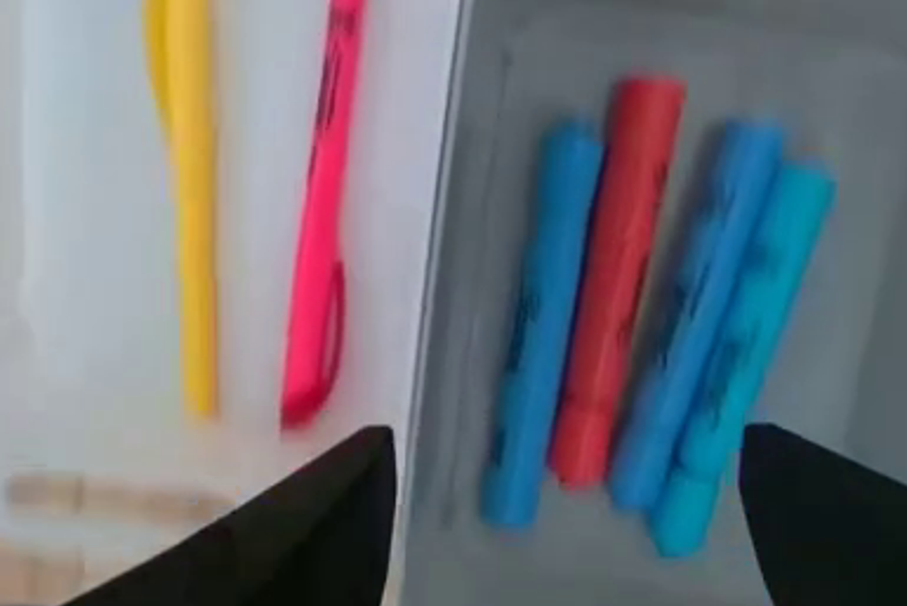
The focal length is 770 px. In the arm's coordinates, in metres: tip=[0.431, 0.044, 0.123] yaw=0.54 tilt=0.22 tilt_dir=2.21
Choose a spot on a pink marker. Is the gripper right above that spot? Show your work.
Pink marker: at (323, 182)
Going straight down, the gripper lands at: (552, 349)
Offset right in the image ≈ -0.065 m
Offset up in the image ≈ 0.049 m
Image right, in the arm's axes = (cos(yaw), sin(yaw)) = (cos(0.54), sin(0.54)) = (0.858, 0.514)
Image up, in the arm's axes = (-sin(yaw), cos(yaw)) = (-0.514, 0.858)
Move = offset right × image right + offset up × image up = -0.065 × (0.858, 0.514) + 0.049 × (-0.514, 0.858) = (-0.081, 0.009) m
Goal = tip + move = (0.431, 0.044) + (-0.081, 0.009) = (0.350, 0.053) m
Distance to move = √((-0.081)² + 0.009²) = 0.081 m
Lined up (within 0.02 m)? 0.081 ≥ 0.02, so no
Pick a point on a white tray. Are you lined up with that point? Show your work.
White tray: at (5, 255)
Going straight down, the gripper lands at: (552, 349)
Offset right in the image ≈ -0.164 m
Offset up in the image ≈ 0.028 m
Image right, in the arm's axes = (cos(yaw), sin(yaw)) = (cos(0.54), sin(0.54)) = (0.858, 0.514)
Image up, in the arm's axes = (-sin(yaw), cos(yaw)) = (-0.514, 0.858)
Move = offset right × image right + offset up × image up = -0.164 × (0.858, 0.514) + 0.028 × (-0.514, 0.858) = (-0.155, -0.060) m
Goal = tip + move = (0.431, 0.044) + (-0.155, -0.060) = (0.276, -0.016) m
Distance to move = √((-0.155)² + (-0.060)²) = 0.166 m
Lined up (within 0.02 m)? 0.166 ≥ 0.02, so no
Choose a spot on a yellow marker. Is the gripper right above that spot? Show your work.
Yellow marker: at (182, 161)
Going straight down, the gripper lands at: (552, 349)
Offset right in the image ≈ -0.105 m
Offset up in the image ≈ 0.055 m
Image right, in the arm's axes = (cos(yaw), sin(yaw)) = (cos(0.54), sin(0.54)) = (0.858, 0.514)
Image up, in the arm's axes = (-sin(yaw), cos(yaw)) = (-0.514, 0.858)
Move = offset right × image right + offset up × image up = -0.105 × (0.858, 0.514) + 0.055 × (-0.514, 0.858) = (-0.118, -0.007) m
Goal = tip + move = (0.431, 0.044) + (-0.118, -0.007) = (0.313, 0.037) m
Distance to move = √((-0.118)² + (-0.007)²) = 0.118 m
Lined up (within 0.02 m)? 0.118 ≥ 0.02, so no
